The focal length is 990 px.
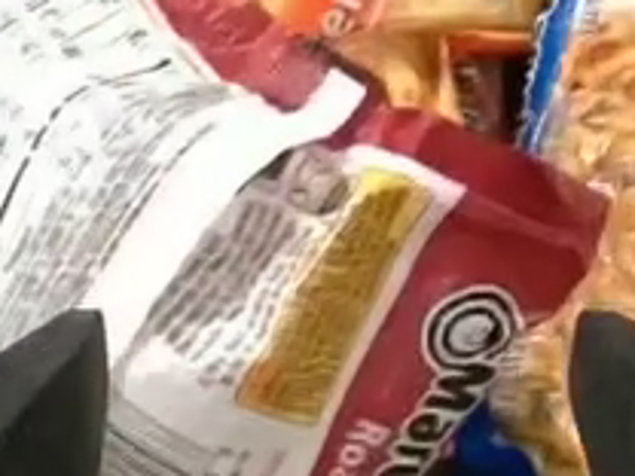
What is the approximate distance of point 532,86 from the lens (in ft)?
0.69

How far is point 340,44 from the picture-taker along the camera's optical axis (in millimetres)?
204

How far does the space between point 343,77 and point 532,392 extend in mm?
80

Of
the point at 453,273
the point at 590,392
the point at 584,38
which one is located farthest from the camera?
the point at 584,38

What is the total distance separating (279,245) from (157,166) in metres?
0.02

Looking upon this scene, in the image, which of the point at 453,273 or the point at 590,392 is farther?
the point at 453,273

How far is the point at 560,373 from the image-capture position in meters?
0.20

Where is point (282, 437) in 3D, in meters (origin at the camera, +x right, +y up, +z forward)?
(-0.006, -0.030, 0.149)

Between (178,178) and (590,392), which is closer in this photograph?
(590,392)

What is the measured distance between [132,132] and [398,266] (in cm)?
4.5

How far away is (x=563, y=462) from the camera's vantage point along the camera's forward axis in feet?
0.64

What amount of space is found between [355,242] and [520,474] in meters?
0.08

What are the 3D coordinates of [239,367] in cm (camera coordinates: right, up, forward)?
(-1.2, -1.9, 14.6)

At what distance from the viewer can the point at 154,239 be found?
0.15m

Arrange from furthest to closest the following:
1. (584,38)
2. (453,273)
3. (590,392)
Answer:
1. (584,38)
2. (453,273)
3. (590,392)

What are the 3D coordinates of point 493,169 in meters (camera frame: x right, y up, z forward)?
(0.024, 0.010, 0.138)

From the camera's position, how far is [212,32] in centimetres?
15.9

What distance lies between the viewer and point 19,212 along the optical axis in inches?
6.16

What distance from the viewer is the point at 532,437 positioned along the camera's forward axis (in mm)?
196

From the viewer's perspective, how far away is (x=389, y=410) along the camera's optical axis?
0.15 meters

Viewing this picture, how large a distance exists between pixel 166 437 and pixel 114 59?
60 millimetres
